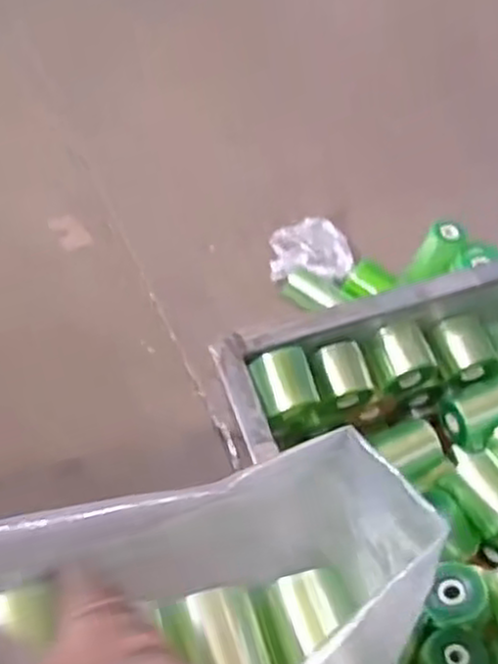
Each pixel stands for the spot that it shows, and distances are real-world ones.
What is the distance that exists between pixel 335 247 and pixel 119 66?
0.516 m

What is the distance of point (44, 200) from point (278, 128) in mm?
422

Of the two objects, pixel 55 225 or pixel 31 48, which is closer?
pixel 55 225

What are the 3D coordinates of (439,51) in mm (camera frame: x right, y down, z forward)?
(317, -468, 1562)

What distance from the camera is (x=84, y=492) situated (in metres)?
0.908

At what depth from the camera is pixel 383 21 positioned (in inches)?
61.72

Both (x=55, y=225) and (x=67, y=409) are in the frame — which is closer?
(x=67, y=409)

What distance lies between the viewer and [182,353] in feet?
3.551

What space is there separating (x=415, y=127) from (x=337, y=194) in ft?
0.728

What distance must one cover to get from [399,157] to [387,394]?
605 mm

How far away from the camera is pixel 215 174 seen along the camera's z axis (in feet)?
4.218

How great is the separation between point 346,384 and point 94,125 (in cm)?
68.7

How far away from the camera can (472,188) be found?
139.2 cm

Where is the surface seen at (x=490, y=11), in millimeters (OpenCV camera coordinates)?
(421, -555, 1657)

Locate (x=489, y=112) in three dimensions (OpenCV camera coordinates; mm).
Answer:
(397, -351, 1510)

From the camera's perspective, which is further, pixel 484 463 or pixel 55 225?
pixel 55 225

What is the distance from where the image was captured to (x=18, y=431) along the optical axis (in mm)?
935

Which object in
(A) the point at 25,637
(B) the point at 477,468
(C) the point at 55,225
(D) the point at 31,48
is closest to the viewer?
(A) the point at 25,637

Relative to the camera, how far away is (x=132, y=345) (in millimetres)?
1079

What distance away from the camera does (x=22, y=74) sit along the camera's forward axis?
4.579ft

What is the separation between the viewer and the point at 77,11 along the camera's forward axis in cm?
146.8

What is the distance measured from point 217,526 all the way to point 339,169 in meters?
0.934

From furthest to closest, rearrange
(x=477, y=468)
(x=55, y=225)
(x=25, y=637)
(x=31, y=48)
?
1. (x=31, y=48)
2. (x=55, y=225)
3. (x=477, y=468)
4. (x=25, y=637)
